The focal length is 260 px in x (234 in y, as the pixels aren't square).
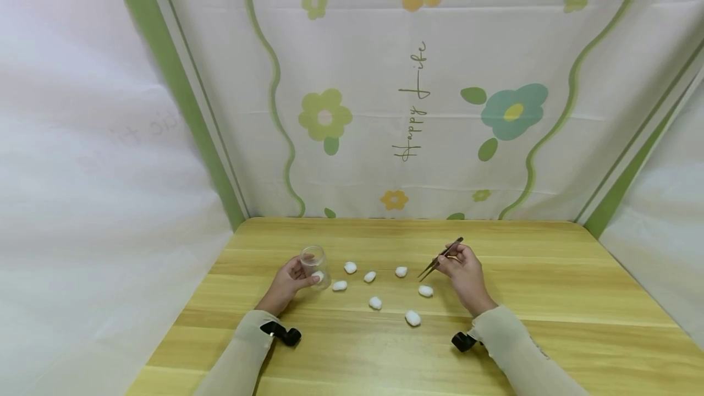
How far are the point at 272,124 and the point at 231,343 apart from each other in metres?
0.522

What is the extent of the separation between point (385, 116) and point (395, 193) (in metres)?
0.244

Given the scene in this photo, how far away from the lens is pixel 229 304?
1.904ft

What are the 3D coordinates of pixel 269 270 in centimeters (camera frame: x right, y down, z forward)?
(-21.1, 20.3, 65.0)

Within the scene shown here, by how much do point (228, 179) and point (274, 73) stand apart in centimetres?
36.6

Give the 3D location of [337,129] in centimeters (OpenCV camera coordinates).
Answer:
(-3.6, -18.3, 61.6)

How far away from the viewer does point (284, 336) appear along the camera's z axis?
1.593 feet

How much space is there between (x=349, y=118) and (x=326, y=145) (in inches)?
3.68

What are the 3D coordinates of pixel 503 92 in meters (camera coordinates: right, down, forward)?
(0.311, -0.241, 0.525)

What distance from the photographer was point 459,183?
68.9 cm

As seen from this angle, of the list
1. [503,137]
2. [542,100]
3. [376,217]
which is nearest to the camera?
[542,100]

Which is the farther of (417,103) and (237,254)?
(237,254)

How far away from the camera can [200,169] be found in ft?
2.049

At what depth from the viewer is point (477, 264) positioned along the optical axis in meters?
0.491

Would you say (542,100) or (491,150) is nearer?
(542,100)

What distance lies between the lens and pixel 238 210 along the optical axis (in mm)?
809

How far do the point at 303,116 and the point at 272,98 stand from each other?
84 millimetres

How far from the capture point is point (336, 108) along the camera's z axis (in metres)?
0.585

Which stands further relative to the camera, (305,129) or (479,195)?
(479,195)

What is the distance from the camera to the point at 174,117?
54.2cm

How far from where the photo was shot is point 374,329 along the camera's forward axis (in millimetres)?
512

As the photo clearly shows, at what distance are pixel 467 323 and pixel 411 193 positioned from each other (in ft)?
1.207

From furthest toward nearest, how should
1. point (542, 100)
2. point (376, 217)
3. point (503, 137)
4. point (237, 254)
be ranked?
point (376, 217)
point (237, 254)
point (503, 137)
point (542, 100)
